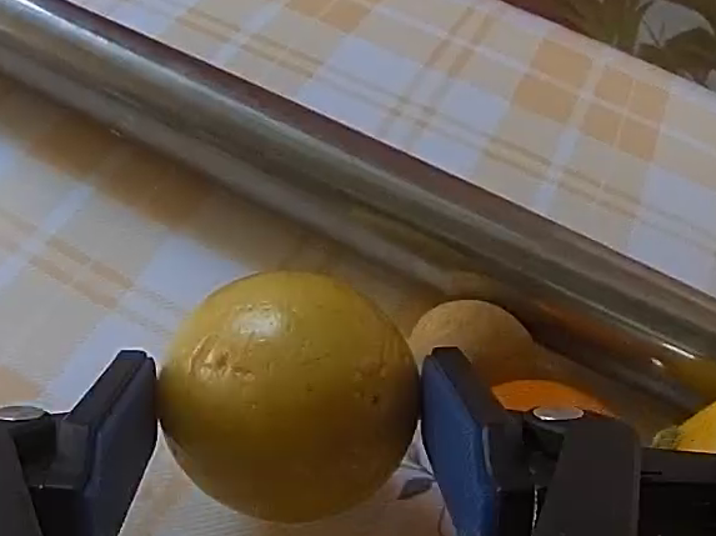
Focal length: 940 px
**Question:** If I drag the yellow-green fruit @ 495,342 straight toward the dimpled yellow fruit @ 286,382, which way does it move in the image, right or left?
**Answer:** Left.

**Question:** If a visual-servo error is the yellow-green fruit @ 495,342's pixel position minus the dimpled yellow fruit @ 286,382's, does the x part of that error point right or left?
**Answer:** Right.

